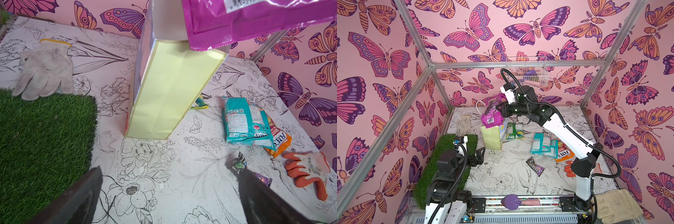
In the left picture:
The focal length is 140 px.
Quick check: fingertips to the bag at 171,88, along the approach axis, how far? 137 mm
